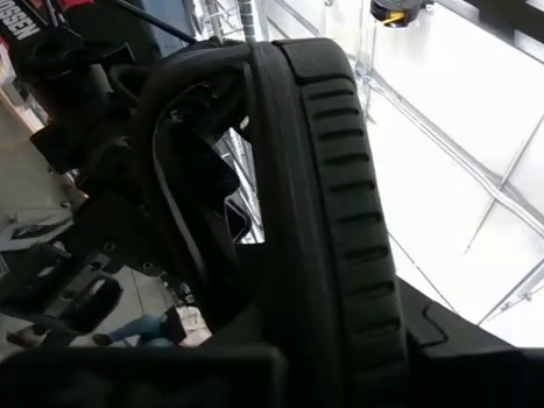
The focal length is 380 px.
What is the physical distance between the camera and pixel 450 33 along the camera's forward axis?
7.598 ft

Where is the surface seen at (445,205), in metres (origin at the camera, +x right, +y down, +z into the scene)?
(1.496, 0.016, 3.154)

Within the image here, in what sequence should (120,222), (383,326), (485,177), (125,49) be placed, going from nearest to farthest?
(383,326) → (120,222) → (125,49) → (485,177)

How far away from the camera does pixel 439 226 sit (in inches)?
131.57

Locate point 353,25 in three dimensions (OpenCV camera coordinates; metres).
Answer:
(0.692, -1.513, 3.132)

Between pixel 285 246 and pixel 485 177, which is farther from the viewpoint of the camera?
pixel 485 177

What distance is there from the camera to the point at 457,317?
0.214 ft

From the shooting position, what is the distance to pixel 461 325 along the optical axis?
0.06 metres

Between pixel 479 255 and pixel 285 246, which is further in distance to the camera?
pixel 479 255

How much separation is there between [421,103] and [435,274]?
176.3cm

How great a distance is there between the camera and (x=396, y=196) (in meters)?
3.80

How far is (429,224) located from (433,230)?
0.224 feet

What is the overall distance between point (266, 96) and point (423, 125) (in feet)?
10.30

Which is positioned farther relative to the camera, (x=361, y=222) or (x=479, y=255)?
(x=479, y=255)

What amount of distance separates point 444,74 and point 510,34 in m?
1.63

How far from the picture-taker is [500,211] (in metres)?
2.62

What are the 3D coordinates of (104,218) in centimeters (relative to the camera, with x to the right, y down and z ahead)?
(-8.8, 0.8, 20.2)

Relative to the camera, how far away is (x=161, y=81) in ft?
0.32

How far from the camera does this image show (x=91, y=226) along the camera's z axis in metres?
0.20

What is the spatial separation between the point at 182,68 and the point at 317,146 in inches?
1.83

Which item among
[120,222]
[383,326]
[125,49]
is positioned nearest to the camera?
[383,326]

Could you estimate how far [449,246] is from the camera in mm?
3322
